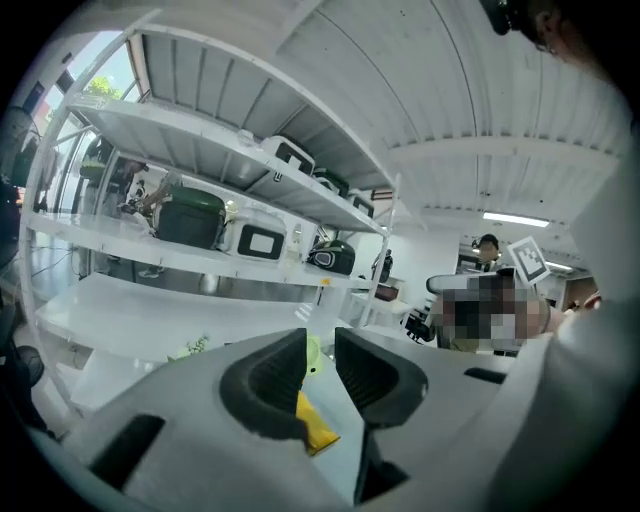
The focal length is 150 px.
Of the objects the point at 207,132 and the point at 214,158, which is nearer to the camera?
the point at 207,132

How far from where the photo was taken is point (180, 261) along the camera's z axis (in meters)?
0.368

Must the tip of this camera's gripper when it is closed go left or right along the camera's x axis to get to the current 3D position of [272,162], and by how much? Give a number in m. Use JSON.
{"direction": "left", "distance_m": 0.186}

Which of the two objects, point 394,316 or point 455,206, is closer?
point 394,316

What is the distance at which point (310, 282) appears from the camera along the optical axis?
0.722 meters

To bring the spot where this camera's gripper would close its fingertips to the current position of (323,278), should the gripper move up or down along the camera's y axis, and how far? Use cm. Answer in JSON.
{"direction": "down", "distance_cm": 7.4}

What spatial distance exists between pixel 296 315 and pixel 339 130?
4.323 feet

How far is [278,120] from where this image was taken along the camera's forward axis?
2.363 feet

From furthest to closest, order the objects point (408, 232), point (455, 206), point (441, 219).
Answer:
point (408, 232) > point (441, 219) > point (455, 206)

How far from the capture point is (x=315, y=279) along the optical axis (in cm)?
74.1

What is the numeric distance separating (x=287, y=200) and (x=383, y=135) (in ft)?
5.913

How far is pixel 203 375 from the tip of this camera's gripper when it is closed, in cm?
8.8

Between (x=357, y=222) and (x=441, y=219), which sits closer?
(x=357, y=222)

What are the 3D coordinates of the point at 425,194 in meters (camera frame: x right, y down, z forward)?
(2.217, -1.260, 2.660)

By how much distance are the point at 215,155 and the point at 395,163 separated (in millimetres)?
2540

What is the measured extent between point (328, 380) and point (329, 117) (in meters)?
1.237

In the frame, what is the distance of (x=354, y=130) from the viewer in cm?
149.3

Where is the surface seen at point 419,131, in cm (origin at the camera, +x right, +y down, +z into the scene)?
(123.7, -153.2, 135.0)

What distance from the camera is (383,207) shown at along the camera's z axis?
4150mm

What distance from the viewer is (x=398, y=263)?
4.499m

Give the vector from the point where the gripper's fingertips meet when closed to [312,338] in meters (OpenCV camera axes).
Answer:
(-0.041, 0.311, 0.488)

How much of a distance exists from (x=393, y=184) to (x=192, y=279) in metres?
1.721

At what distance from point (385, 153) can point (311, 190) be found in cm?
198.2

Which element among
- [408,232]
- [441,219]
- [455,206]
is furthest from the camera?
[408,232]

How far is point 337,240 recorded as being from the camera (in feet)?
3.979

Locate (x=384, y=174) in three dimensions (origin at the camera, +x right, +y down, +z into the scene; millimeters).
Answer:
(493, -612, 1020)

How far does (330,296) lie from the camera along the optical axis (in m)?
1.560
